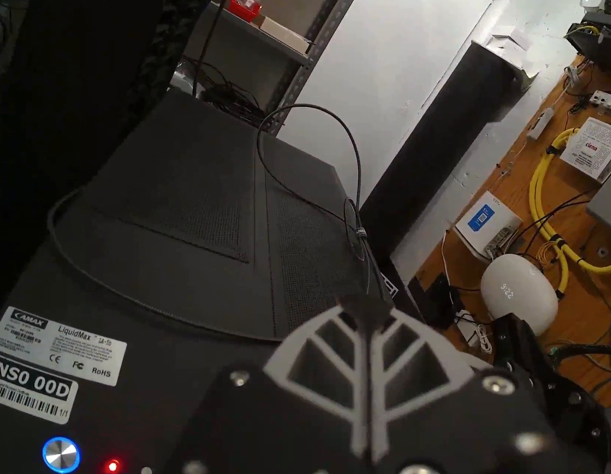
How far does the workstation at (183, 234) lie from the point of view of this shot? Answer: 32.9 centimeters.
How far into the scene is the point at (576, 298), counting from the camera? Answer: 93.4 centimeters.
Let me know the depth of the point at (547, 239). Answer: 108.2 centimeters.
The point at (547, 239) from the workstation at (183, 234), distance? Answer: 117.8 centimeters.
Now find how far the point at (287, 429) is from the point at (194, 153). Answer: 44.2 centimeters.
